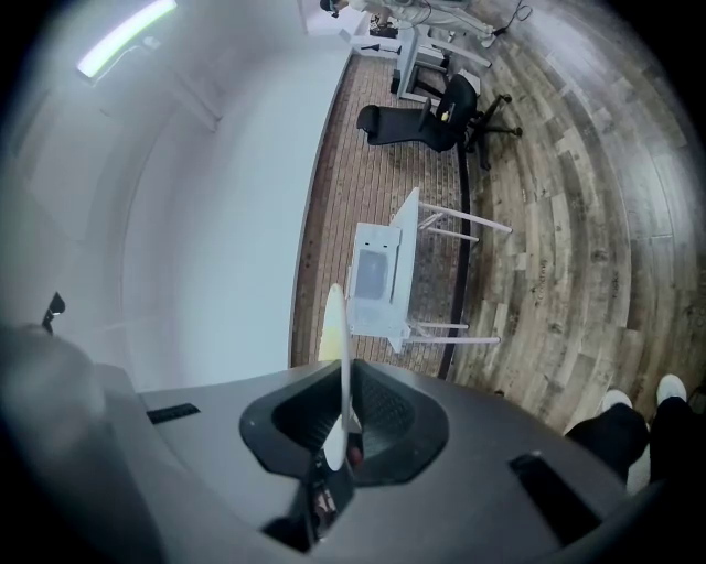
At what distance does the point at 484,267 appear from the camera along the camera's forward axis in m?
1.106

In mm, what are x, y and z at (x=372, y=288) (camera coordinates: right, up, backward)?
(121, -41, -988)

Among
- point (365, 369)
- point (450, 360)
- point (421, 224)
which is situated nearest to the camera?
point (365, 369)

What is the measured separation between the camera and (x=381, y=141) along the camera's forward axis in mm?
1063

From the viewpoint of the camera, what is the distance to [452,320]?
1348mm

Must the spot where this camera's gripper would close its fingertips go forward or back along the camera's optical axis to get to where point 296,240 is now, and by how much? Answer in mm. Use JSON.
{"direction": "forward", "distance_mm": 1085}

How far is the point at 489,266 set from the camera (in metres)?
1.061

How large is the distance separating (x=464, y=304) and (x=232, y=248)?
2.043 metres

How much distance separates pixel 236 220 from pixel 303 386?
1.546 meters

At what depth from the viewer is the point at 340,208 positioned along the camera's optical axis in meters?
1.314

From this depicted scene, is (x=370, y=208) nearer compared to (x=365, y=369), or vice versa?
(x=365, y=369)

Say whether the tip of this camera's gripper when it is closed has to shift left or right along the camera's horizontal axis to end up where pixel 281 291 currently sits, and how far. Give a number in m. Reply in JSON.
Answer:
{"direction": "left", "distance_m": 0.529}

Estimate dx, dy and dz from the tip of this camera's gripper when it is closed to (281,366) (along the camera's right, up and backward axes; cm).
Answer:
(-58.2, -66.2, -114.0)

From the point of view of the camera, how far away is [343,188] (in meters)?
1.304

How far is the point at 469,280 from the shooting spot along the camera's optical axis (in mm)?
1280

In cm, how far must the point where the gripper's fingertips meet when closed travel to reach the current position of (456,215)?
103.6

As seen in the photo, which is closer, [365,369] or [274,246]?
[365,369]

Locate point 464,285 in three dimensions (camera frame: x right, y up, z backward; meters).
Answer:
(1.017, -0.042, -1.331)

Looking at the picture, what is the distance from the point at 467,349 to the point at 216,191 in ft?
8.507

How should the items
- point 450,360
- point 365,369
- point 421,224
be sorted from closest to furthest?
point 365,369 → point 421,224 → point 450,360

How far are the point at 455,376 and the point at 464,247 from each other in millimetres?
1164

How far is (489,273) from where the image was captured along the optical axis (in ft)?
3.457

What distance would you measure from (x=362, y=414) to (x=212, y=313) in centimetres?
168.8

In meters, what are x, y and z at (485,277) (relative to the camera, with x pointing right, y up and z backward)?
(1.037, 0.033, -1.087)

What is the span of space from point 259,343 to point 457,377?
5.643 feet

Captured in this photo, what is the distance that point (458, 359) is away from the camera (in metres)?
1.244
